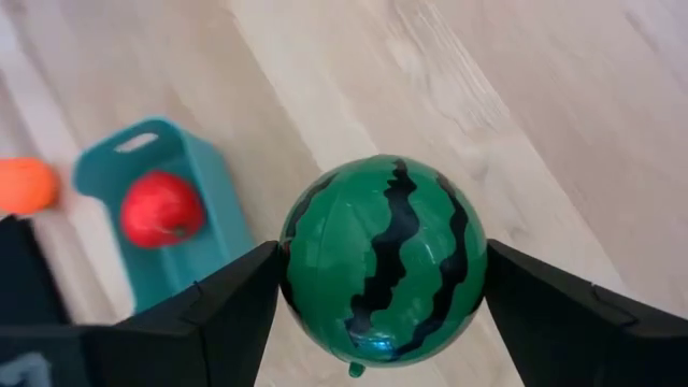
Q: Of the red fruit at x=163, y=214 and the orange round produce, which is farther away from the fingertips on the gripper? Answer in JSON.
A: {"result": "orange round produce"}
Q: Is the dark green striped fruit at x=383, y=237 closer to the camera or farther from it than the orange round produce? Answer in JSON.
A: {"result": "closer"}
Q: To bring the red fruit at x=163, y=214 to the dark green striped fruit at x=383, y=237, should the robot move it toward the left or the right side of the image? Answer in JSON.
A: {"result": "right"}
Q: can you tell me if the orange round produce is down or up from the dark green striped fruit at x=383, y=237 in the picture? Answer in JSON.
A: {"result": "up"}
